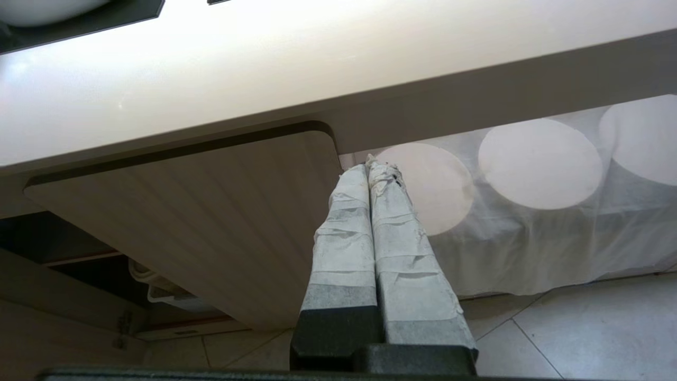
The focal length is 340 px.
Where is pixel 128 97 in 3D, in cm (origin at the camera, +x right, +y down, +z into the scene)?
(-26.1, -11.7, 41.2)

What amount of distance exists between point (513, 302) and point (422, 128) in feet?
2.851

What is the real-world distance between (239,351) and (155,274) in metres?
0.410

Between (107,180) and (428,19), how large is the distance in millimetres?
437

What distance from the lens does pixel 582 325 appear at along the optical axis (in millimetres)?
972

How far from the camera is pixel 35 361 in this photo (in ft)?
2.601

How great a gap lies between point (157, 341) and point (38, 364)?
394 millimetres

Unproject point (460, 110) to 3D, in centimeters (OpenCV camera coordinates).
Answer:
(13.6, -9.3, 38.3)

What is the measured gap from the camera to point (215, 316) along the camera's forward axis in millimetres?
1126

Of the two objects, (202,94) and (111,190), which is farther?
(111,190)

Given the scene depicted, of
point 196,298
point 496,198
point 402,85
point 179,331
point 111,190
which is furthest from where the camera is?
point 179,331

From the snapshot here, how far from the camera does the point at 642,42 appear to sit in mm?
322

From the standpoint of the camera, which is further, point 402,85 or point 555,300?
point 555,300

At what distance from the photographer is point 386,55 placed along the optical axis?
368 millimetres

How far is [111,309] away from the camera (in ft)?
3.334

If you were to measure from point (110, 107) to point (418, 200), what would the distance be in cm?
57.6

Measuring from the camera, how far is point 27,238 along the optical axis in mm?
829

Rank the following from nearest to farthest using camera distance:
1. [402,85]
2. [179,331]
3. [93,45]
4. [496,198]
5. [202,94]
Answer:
[402,85], [202,94], [93,45], [496,198], [179,331]

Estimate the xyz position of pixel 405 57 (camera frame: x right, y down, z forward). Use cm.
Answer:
(6.9, -14.3, 36.0)

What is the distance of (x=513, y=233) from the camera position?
707mm

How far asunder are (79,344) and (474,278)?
1.053 m

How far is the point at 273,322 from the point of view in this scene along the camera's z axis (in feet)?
3.300

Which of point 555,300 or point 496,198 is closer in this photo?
point 496,198
